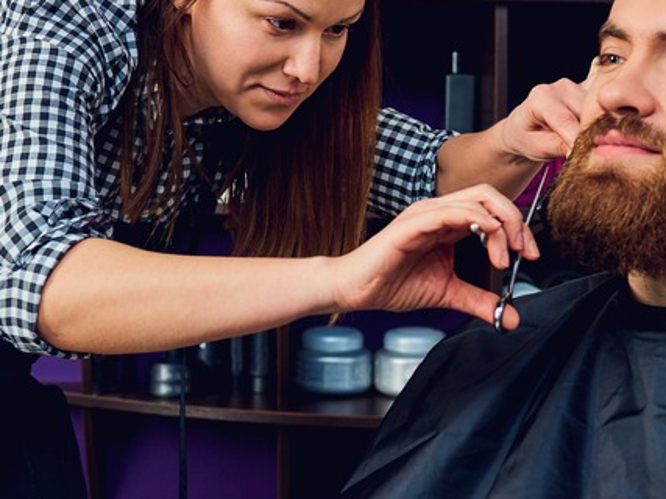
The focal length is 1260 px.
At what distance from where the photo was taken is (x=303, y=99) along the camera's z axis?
1.61m

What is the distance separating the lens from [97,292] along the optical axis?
1.21m

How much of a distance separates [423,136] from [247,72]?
1.44 ft

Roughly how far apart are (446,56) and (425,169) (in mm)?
1263

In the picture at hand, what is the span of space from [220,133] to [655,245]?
0.65 m

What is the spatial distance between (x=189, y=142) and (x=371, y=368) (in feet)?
4.33

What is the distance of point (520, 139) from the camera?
1673mm

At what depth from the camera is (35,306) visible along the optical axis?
1247 mm

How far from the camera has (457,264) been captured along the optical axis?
2893 mm

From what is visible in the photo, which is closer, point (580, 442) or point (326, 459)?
point (580, 442)

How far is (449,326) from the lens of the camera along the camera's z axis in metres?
3.17

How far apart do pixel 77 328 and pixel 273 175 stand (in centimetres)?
58

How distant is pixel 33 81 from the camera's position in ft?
4.38

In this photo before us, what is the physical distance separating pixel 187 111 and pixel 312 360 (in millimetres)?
1290

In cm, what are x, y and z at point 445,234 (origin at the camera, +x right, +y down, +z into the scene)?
(11, -1, 122)

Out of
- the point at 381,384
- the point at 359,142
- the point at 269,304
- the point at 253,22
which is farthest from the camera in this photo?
the point at 381,384

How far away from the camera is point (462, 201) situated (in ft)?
3.90

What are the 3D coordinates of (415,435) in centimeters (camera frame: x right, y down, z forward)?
(10, 23, 159)

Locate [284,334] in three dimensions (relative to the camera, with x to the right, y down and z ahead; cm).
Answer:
(-11, 19, 277)

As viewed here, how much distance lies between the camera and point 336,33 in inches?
61.6

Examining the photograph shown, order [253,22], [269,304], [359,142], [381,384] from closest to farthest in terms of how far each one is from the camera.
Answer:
1. [269,304]
2. [253,22]
3. [359,142]
4. [381,384]

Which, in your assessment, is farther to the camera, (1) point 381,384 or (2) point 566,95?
(1) point 381,384

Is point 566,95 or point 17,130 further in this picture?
point 566,95
